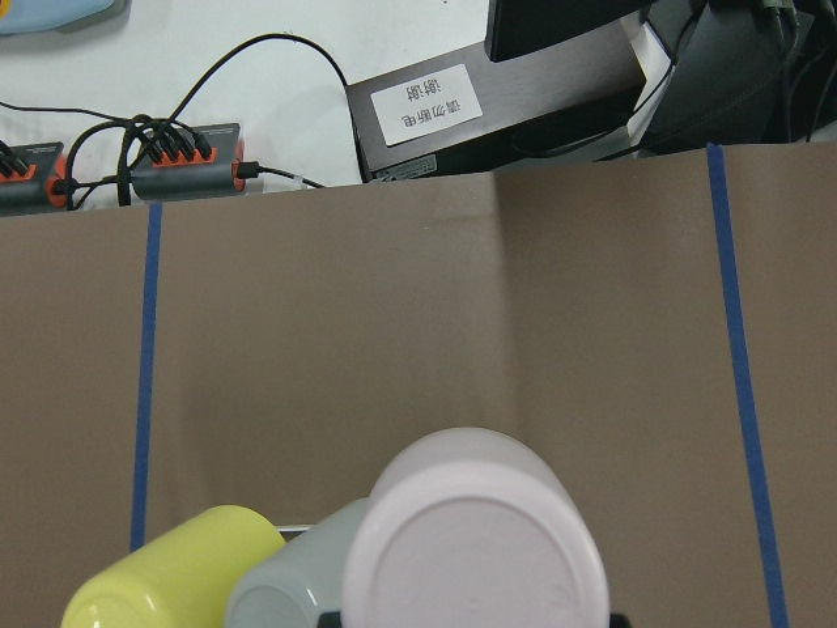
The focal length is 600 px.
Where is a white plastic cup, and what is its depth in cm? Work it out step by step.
Location: (472, 539)
Edge pixels: (360, 527), (586, 527)
Span in pixels = 586 - 360 = 226 px
Real span ≈ 5.3 cm
Distance from the camera = focal length · real span / span in pixels = 600 · 5.3 / 226 = 14.1 cm
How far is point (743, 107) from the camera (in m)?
0.484
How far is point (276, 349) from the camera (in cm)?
41.9
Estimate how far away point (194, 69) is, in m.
0.591
